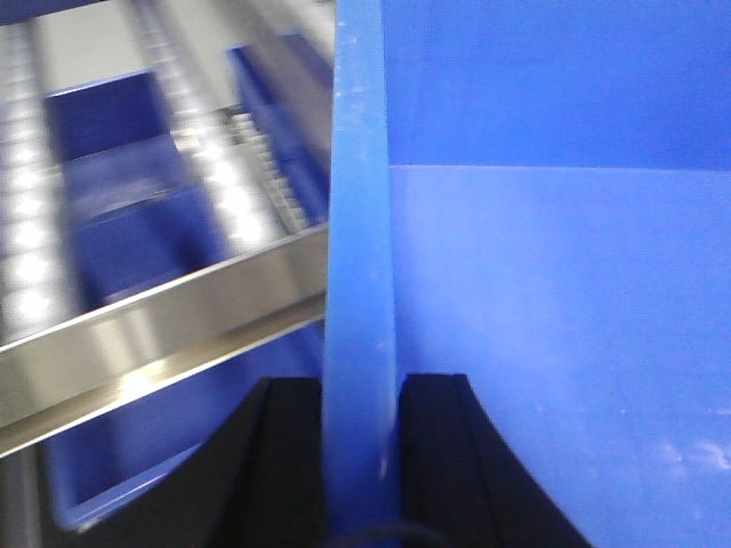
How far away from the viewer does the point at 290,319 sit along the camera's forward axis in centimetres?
43.6

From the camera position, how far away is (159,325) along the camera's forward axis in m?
0.358

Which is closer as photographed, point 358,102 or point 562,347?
point 358,102

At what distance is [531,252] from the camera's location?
30.5 cm

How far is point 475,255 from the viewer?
300 mm

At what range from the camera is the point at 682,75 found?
288 millimetres

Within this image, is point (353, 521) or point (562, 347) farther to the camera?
point (562, 347)

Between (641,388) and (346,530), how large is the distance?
9.34 inches

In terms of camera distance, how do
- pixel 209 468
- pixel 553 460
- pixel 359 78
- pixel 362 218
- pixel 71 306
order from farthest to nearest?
1. pixel 71 306
2. pixel 553 460
3. pixel 359 78
4. pixel 362 218
5. pixel 209 468

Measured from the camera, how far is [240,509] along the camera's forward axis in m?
0.076

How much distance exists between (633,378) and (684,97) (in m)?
0.149

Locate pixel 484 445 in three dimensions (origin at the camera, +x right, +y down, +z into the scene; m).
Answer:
(0.020, 0.031, 0.087)

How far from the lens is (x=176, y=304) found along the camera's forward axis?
358 millimetres

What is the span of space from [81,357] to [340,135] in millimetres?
273

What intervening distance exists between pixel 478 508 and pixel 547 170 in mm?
279

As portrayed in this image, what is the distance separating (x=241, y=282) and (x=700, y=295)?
0.271 metres

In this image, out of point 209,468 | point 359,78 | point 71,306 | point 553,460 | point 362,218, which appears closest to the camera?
point 209,468

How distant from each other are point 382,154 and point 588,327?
209 millimetres

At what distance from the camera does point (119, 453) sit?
2.796 ft

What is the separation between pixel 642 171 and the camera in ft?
1.071

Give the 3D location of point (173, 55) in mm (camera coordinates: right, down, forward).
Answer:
(-190, -204, 603)

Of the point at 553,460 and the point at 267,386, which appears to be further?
the point at 553,460

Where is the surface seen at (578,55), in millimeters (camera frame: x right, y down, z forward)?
(110, -93, 275)
